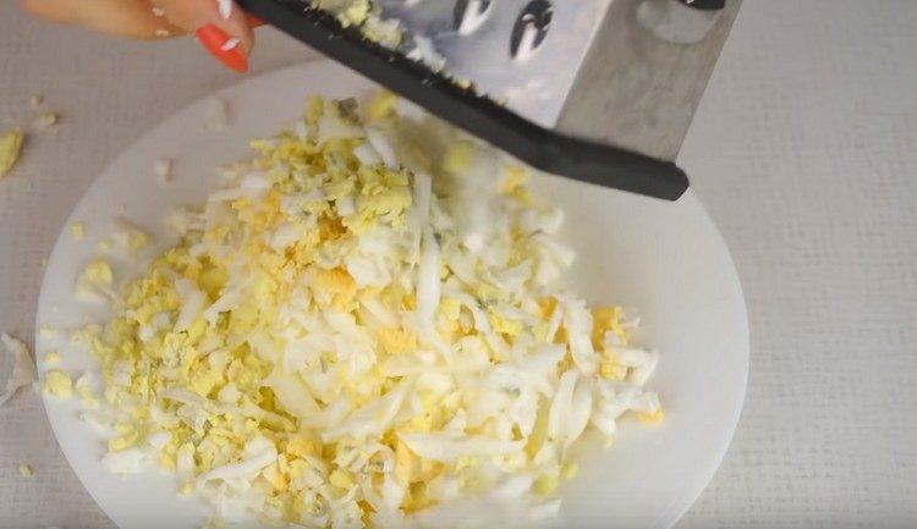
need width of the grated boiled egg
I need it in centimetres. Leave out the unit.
16.0
